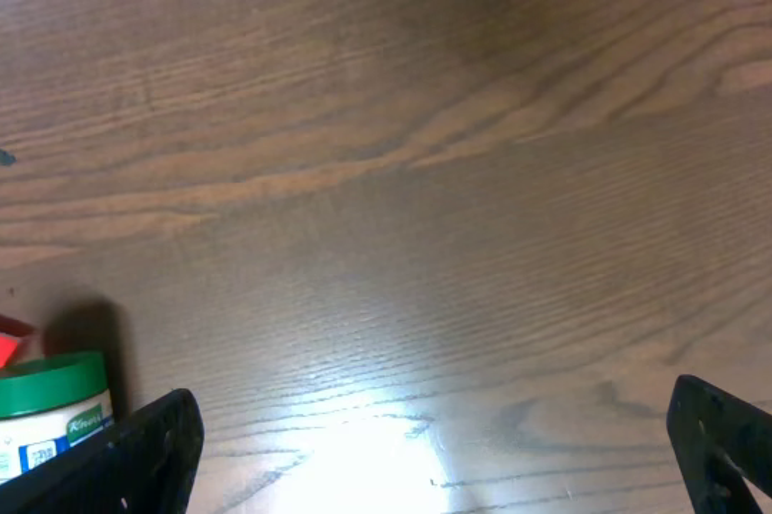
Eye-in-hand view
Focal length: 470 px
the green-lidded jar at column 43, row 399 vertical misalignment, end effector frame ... 0.12 metres down
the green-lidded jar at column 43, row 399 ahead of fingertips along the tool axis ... 0.14 metres
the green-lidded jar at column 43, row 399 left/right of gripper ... left
